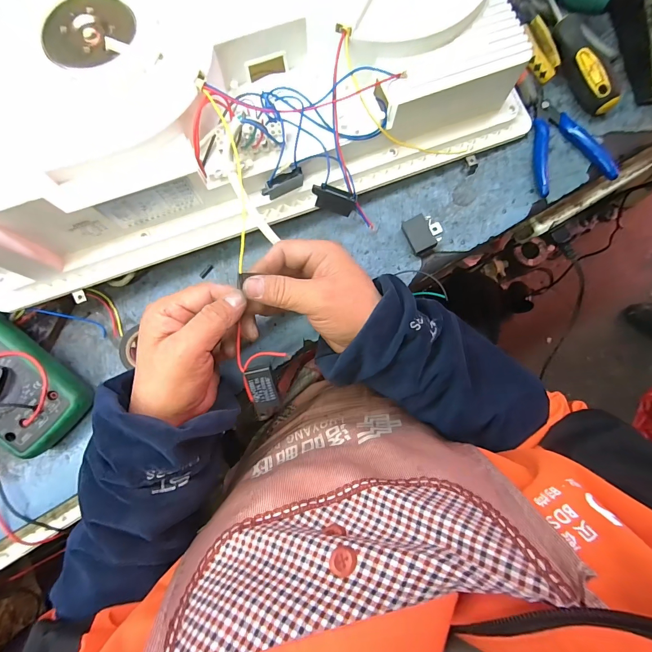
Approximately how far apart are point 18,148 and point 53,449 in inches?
11.97

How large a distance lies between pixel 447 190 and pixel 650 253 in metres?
1.28

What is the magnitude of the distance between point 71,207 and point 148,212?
58mm

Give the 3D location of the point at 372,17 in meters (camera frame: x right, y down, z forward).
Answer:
(0.041, -0.267, 0.286)

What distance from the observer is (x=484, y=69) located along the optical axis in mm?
300

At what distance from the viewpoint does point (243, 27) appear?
0.29 meters

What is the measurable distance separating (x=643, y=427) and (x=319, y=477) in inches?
51.54

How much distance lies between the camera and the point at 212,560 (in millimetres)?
231

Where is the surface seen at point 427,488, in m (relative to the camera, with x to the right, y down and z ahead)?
(0.074, 0.117, 0.238)

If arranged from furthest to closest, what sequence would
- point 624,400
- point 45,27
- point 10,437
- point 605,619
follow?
point 624,400
point 10,437
point 45,27
point 605,619

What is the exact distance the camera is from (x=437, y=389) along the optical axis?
285 millimetres

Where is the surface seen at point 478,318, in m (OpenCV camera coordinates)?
(0.305, -0.015, 0.657)

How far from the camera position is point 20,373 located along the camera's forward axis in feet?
1.10

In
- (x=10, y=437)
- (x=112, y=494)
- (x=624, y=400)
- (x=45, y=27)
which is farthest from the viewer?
(x=624, y=400)

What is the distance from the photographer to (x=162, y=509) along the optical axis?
261 millimetres

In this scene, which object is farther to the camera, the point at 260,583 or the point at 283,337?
the point at 283,337

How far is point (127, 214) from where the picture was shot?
307 millimetres

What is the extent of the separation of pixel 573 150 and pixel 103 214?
1.599ft

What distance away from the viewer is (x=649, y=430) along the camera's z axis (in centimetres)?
103.3

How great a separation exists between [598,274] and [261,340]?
4.075 ft

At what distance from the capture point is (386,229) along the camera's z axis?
0.37 metres

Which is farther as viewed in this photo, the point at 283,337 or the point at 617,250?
the point at 617,250

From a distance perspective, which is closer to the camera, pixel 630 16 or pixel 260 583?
pixel 260 583
